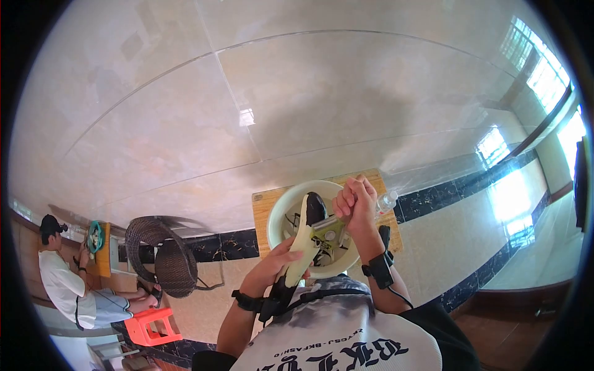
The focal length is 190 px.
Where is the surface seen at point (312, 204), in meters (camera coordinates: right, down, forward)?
(0.030, 0.046, 0.417)

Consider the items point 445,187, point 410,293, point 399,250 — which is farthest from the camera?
point 445,187

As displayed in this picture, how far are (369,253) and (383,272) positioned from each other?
6.3cm

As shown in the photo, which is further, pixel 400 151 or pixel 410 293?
pixel 410 293

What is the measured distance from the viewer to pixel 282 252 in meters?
0.399

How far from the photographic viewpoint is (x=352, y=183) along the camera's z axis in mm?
370

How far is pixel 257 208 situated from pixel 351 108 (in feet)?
1.875

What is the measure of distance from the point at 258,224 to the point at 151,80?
2.190ft

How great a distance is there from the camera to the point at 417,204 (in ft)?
5.166

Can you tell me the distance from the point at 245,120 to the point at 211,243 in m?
1.439

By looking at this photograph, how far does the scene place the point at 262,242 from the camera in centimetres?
76.5

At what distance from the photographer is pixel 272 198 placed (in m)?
0.838

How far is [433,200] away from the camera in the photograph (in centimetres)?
157.8

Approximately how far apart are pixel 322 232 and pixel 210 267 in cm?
145.7

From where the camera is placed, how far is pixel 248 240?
1.567 meters

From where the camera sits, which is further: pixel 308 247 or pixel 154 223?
pixel 154 223

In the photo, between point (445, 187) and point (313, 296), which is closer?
point (313, 296)

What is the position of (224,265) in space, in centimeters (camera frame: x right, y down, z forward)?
(-63.0, 68.9, 142.1)

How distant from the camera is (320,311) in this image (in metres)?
0.341

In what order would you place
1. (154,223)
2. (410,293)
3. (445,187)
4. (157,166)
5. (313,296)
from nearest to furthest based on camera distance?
(313,296)
(157,166)
(154,223)
(410,293)
(445,187)

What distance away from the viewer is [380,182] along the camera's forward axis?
2.679 feet

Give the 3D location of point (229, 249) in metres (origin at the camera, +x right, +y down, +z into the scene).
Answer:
(-0.608, 0.568, 1.510)

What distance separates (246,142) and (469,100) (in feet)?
2.761
